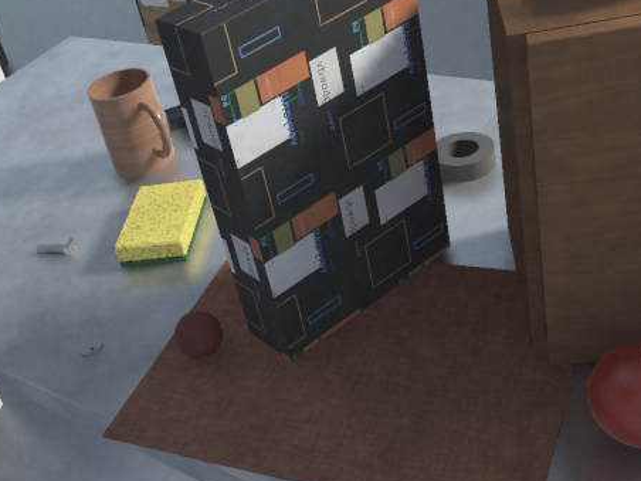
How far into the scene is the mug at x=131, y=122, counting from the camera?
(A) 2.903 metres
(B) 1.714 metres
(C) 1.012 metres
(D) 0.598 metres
C
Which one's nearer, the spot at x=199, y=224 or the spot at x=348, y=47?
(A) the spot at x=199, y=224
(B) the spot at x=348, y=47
B
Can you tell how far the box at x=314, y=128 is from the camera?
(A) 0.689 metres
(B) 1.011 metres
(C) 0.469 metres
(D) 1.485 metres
A
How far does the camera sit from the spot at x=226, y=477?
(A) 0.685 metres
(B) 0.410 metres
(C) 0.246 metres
A
